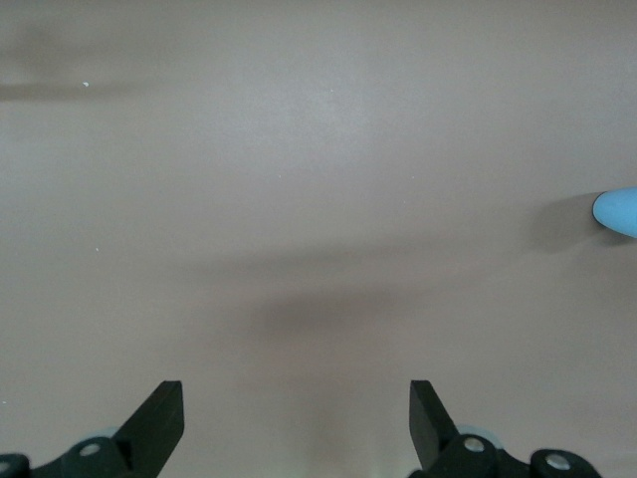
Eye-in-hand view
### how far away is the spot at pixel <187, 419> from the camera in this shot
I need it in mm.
Approximately 672 mm.

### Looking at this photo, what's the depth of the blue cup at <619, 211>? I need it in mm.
Its depth is about 543 mm.

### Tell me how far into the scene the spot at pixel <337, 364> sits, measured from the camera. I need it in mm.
651 mm, roughly.

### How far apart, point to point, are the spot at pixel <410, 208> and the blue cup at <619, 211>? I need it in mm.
Close to 291 mm.

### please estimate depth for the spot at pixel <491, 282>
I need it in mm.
622 mm, roughly.

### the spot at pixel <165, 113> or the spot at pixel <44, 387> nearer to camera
Looks like the spot at pixel <165, 113>.

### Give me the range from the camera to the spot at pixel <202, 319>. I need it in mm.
That's 632 mm.

